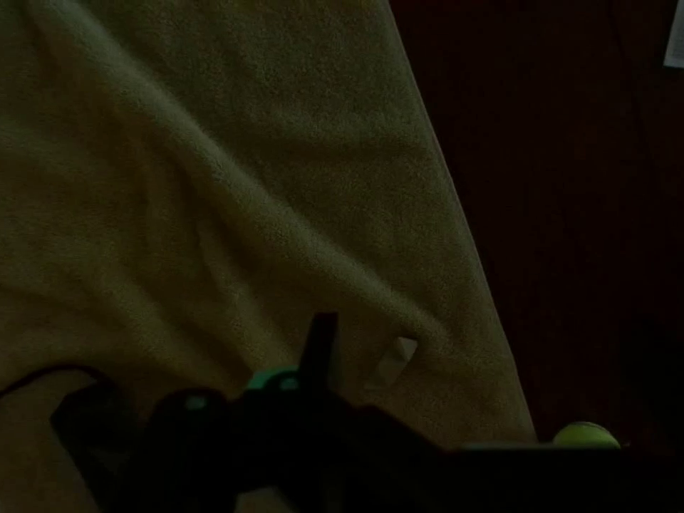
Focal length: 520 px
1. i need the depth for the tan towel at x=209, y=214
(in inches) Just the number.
19.5
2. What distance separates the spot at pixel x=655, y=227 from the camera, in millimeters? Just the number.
435
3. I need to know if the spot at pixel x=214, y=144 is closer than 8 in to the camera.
No.
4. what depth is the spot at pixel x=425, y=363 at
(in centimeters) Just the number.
48.7
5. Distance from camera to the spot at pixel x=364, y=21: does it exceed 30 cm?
Yes.
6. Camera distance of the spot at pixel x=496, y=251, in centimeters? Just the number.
46.5
